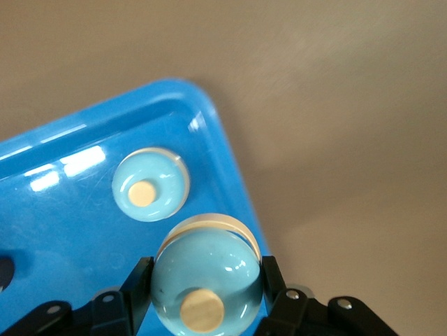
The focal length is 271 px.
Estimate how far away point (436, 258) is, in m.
0.267
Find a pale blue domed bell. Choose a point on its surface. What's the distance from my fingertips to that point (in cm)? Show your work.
Where the fingertips would meet: pixel (207, 267), depth ~ 16.4 cm
Pale blue domed bell: pixel (207, 275), depth ~ 12.0 cm
Forward = object depth - fingertip depth = 12.0 - 16.4 = -4.4 cm
Right of the fingertips ~ 0.3 cm
Down from the fingertips ~ -1.3 cm
Straight-line distance = sqrt(forward**2 + right**2 + down**2) = sqrt((-4.4)**2 + 0.3**2 + (-1.3)**2) = 4.6 cm
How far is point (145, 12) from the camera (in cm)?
22.4
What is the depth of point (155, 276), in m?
0.129
